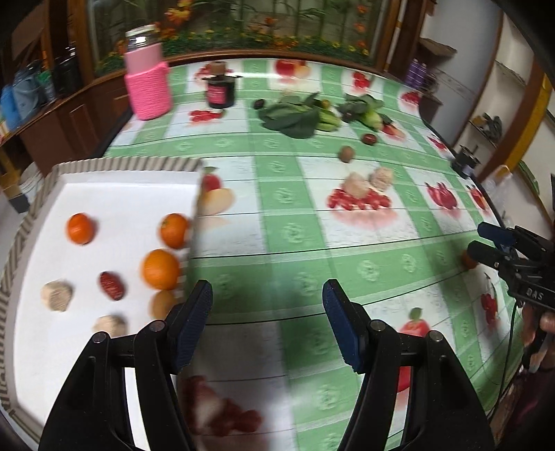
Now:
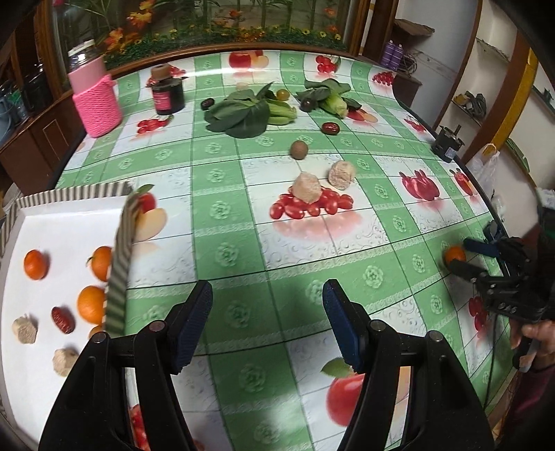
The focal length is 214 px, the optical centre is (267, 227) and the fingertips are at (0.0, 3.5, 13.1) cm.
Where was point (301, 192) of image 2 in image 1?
[353, 188]
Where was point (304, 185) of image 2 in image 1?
[355, 183]
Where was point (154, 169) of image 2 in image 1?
[215, 154]
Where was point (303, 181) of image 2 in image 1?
[354, 179]
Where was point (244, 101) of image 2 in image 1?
[296, 106]
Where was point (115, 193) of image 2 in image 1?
[184, 168]
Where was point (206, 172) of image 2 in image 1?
[268, 163]
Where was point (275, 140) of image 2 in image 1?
[324, 143]
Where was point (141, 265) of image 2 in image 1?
[208, 237]
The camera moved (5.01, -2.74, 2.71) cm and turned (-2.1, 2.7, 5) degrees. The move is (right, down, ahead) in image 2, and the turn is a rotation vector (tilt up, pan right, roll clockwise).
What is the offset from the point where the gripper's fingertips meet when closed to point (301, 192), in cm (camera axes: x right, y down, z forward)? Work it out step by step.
Same point in image 1: (353, 188)
Lens distortion: too large to triangulate
Estimated depth ≈ 21.1 cm
Right of the camera ≈ 3.4 cm
Down from the camera ≈ -3.6 cm
Offset = (right, down, depth) - fingertips = (3.4, -3.6, 21.1) - (0.0, 3.5, 13.1) = (3.4, -7.1, 8.0) cm
Would closing now pinch that exact spot? no
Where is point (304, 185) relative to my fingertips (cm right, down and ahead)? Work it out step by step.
Same point in image 1: (355, 183)
Lens distortion: too large to triangulate
Estimated depth ≈ 20.7 cm
Right of the camera = (x - centre x) × depth / focal length = (304 - 267) × 20.7 / 214 = 3.6 cm
Down from the camera = (y - centre y) × depth / focal length = (185 - 227) × 20.7 / 214 = -4.1 cm
Offset = (right, down, depth) - fingertips = (3.6, -4.1, 20.7) - (0.0, 3.5, 13.1) = (3.6, -7.6, 7.6) cm
Would closing now pinch that exact spot? no
